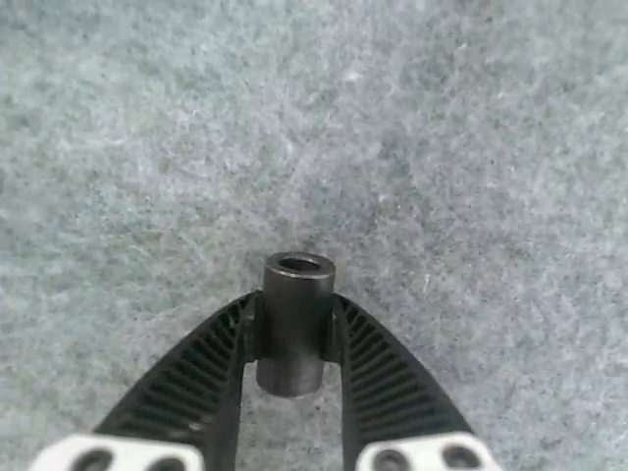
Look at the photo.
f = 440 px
Looking at the sleeve @ <296, 283> and the point at <452, 275>, what sits nearer the lens is the sleeve @ <296, 283>.
Looking at the point at <16, 178> and the point at <548, 427>, what sits nearer the lens is the point at <16, 178>.
The distance of the sleeve @ <296, 283> from the point at <338, 249> is about 2.7 centimetres.
Along the camera's viewing axis, the point at <294, 257> is 12.5 centimetres out.
